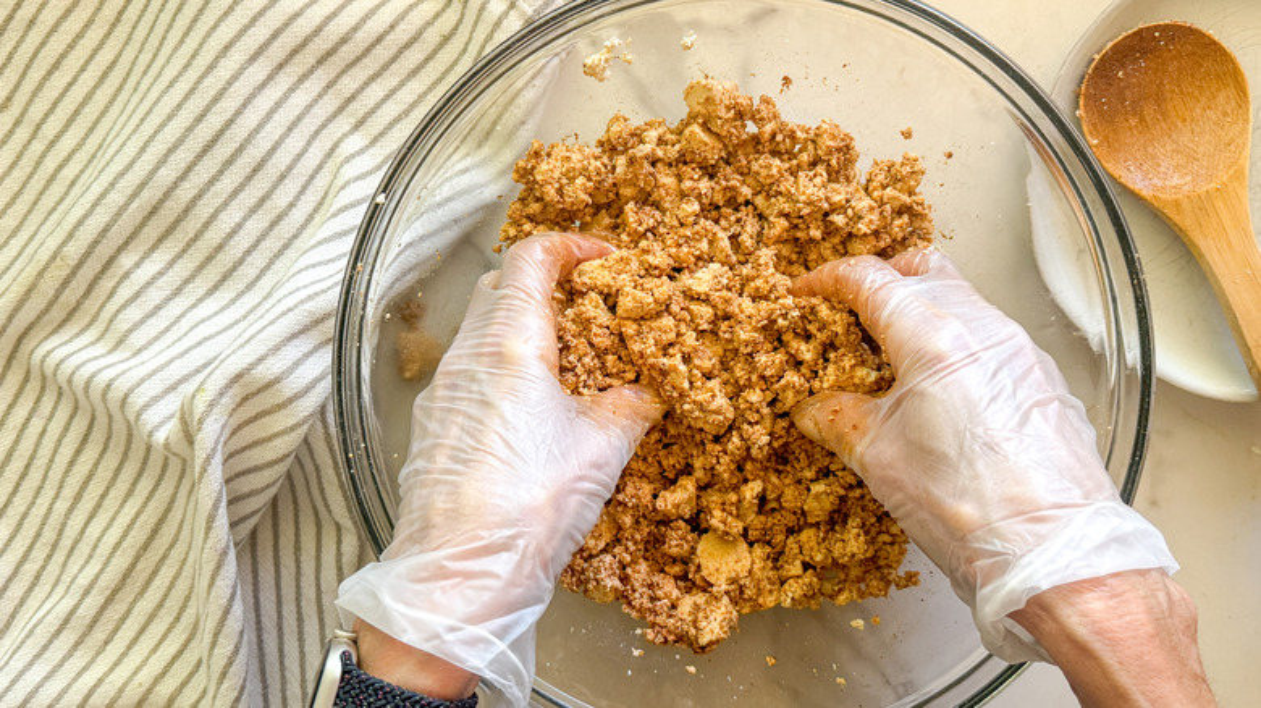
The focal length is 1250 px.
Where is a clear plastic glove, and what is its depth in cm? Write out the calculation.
Position in the image: (498, 477)
Endpoints: (447, 658), (569, 235)
Size in the image = sqrt((569 - 447)^2 + (658 - 235)^2) = 440 px
Real size: about 16.1 cm
Depth = focal length * real size / size in the image = 1250 * 16.1 / 440 = 45.7 cm
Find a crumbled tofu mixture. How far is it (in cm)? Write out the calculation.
Position in the image: (725, 356)
Endpoints: (705, 84), (734, 627)
Size in the image = sqrt((734 - 705)^2 + (627 - 84)^2) = 544 px
Real size: about 21.0 cm
Depth = focal length * real size / size in the image = 1250 * 21.0 / 544 = 48.3 cm
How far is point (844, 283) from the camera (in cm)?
47.3
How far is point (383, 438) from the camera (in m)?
0.518
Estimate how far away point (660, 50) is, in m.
0.523
